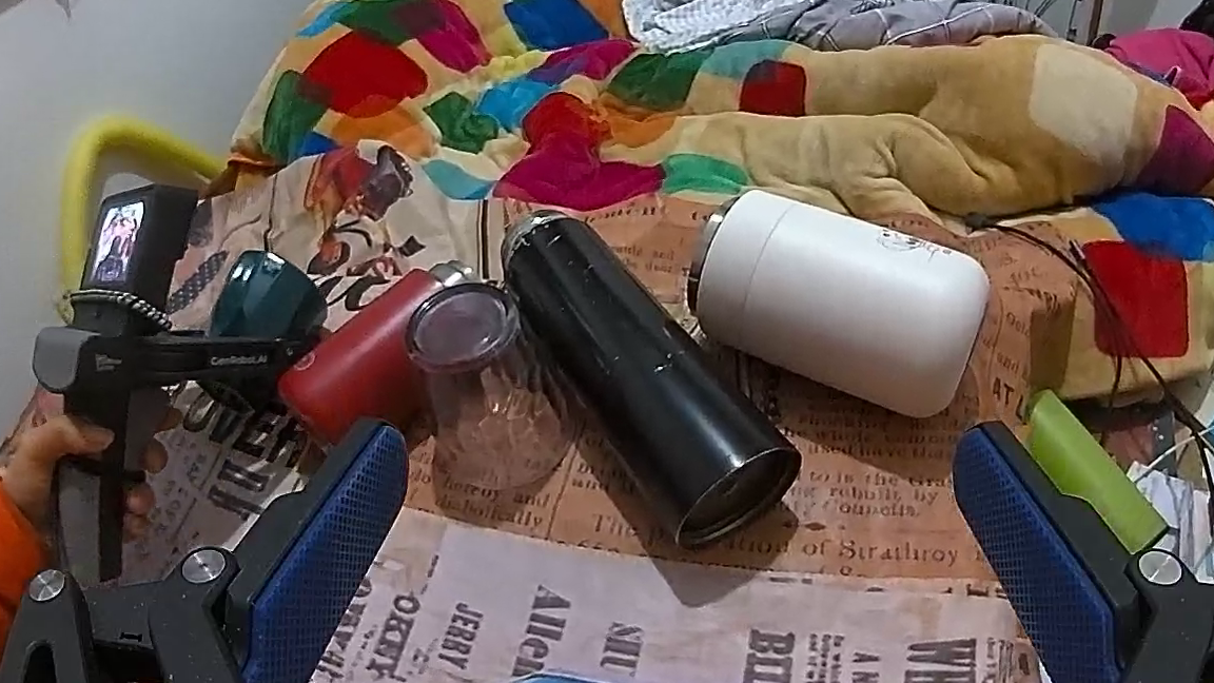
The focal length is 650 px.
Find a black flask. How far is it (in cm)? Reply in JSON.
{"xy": [643, 372], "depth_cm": 27.6}
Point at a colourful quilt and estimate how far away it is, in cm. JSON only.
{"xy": [696, 98], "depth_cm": 78.4}
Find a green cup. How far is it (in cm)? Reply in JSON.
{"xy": [266, 295], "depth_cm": 33.9}
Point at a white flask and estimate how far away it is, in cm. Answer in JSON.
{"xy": [843, 304], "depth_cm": 28.5}
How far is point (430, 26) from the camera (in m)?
0.87
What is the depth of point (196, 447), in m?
0.32
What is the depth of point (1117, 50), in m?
1.06
